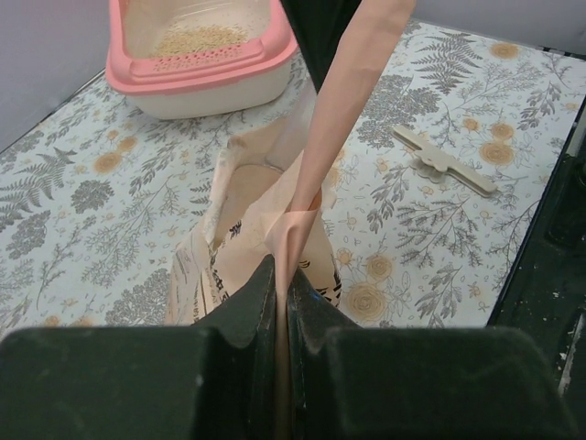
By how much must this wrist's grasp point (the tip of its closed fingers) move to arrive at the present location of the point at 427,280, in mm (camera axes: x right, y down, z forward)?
(148, 42, 223)

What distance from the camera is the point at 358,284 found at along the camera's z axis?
379 millimetres

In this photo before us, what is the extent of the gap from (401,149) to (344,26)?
0.304 meters

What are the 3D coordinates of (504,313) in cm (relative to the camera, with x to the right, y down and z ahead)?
(21.4, 8.8, 34.8)

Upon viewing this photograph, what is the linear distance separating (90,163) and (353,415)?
58.8 cm

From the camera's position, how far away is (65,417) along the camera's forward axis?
28 mm

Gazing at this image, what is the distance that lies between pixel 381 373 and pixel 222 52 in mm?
518

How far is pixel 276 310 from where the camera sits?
0.324 ft

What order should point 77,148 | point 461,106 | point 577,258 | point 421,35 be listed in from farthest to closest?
point 421,35
point 77,148
point 461,106
point 577,258

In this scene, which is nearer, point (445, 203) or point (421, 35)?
point (445, 203)

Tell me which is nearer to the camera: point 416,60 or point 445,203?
point 445,203

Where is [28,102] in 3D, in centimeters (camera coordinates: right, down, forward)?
(-43.4, -20.4, 59.9)

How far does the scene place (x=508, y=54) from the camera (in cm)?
54.2

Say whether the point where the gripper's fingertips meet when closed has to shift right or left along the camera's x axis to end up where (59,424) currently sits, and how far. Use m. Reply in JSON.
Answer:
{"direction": "left", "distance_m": 0.017}

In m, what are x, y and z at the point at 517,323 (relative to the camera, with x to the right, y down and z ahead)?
(0.224, 0.096, 0.342)

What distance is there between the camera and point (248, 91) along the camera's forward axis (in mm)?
498

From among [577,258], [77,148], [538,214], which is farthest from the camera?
[77,148]

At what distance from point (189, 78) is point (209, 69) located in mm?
28

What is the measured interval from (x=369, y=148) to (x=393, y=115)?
0.234 ft

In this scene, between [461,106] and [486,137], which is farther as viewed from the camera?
[461,106]

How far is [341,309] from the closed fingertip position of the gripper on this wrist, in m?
0.237

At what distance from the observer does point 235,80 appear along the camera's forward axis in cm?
46.3

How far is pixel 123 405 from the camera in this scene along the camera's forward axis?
0.029 metres

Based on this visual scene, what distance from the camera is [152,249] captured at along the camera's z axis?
433mm

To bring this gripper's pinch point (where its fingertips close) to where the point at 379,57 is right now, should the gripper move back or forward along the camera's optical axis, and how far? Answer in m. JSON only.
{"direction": "back", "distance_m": 0.047}

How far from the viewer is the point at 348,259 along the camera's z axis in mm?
395
